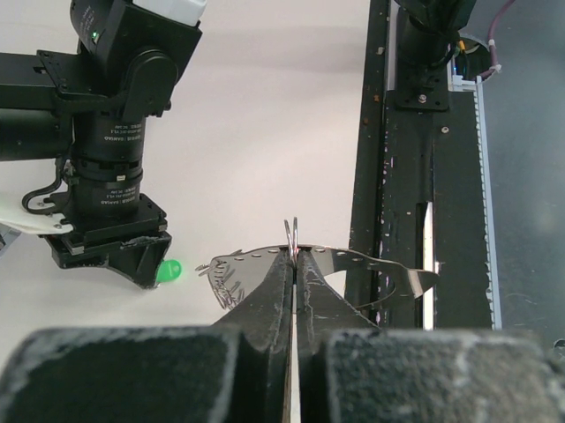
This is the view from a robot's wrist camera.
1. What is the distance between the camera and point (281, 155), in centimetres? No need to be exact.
Roughly 49cm.
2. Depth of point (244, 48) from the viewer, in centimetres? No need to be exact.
Roughly 58cm from the viewpoint.
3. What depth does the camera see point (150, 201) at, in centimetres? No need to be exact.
Depth: 39cm.
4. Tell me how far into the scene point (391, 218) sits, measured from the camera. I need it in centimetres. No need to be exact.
About 44cm from the camera.
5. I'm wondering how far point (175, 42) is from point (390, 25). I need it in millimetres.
They're about 432mm apart.
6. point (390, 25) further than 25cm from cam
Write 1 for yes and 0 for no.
1
